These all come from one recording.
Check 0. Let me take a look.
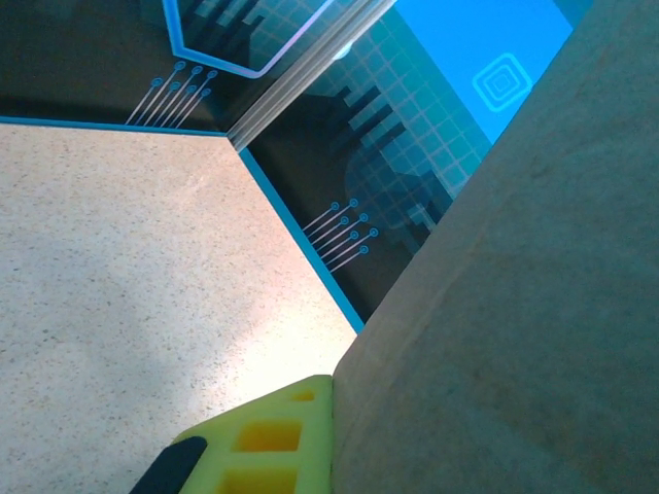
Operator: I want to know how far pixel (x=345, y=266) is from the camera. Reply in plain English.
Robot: Somewhere near 86 cm.
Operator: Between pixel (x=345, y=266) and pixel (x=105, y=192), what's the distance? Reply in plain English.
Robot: Somewhere around 49 cm.
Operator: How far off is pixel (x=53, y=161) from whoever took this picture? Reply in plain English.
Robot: About 49 cm.
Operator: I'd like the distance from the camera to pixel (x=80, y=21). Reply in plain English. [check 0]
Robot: 44 cm.
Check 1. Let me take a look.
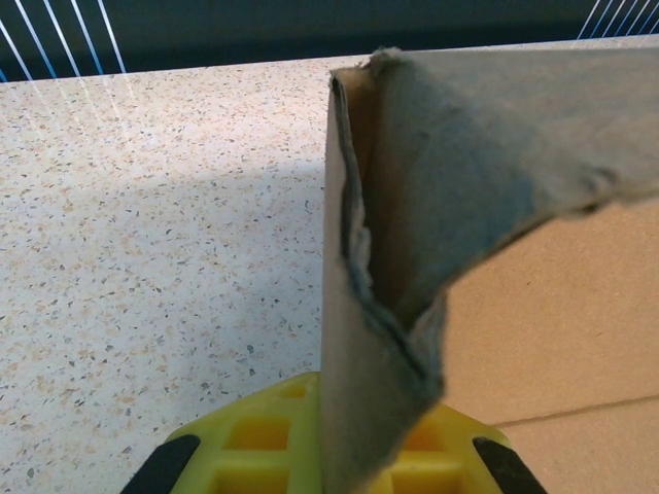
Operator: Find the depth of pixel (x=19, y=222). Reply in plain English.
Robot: I'd say 23 cm.
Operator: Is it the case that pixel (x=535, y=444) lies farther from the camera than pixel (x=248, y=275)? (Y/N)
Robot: N
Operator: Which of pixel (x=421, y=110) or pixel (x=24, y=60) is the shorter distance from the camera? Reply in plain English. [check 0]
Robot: Pixel (x=24, y=60) is the nearer one.
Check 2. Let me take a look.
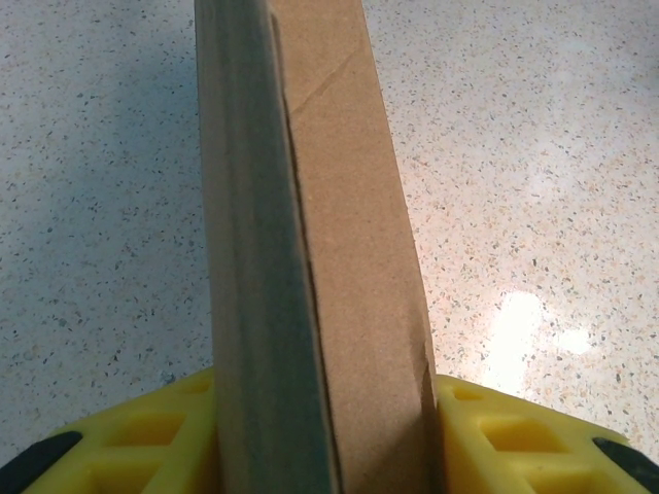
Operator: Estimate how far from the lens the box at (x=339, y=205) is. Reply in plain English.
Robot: Around 7 cm.
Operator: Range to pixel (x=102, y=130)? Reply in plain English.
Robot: Estimated at 29 cm.
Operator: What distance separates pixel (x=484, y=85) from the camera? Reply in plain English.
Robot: 33 cm or so.
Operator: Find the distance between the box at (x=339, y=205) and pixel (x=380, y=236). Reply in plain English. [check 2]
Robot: 1 cm
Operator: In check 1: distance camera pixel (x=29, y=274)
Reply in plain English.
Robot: 21 cm.
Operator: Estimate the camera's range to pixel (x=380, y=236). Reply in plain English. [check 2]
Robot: 8 cm, roughly.
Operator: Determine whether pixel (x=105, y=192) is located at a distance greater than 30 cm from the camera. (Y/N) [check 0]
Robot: Y
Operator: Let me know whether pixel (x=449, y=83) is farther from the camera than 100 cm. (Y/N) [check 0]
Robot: N
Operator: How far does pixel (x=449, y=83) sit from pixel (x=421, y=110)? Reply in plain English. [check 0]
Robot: Around 7 cm.
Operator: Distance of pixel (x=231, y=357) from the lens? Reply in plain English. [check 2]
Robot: Close to 7 cm.
